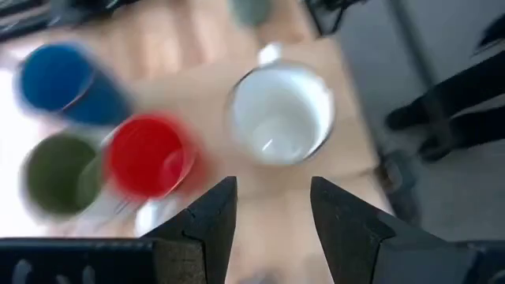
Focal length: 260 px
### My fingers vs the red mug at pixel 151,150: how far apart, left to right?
4.6 inches to the left

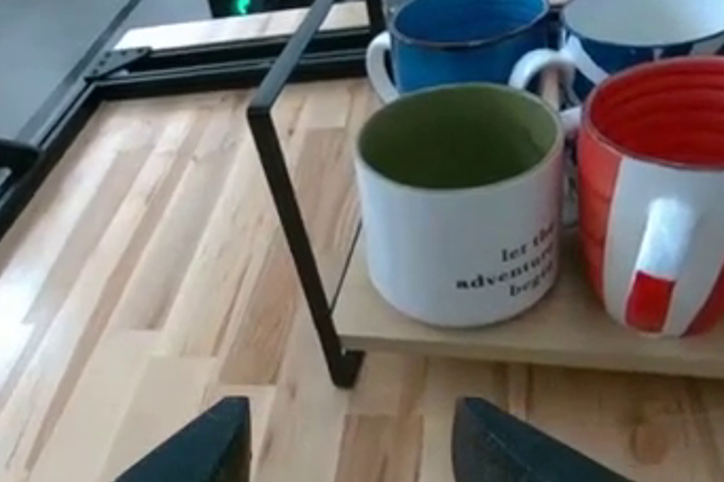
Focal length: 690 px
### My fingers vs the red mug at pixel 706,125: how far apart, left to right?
6.6 inches to the right

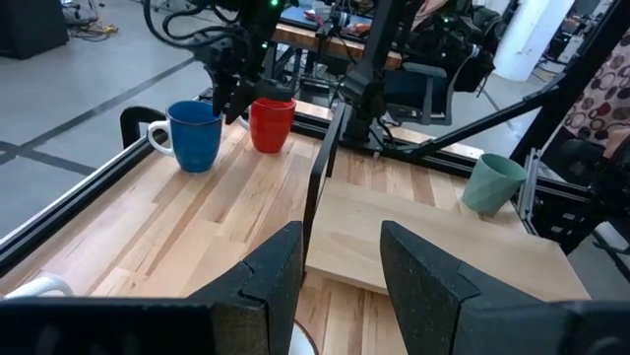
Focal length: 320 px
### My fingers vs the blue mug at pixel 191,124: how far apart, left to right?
8.1 inches to the left

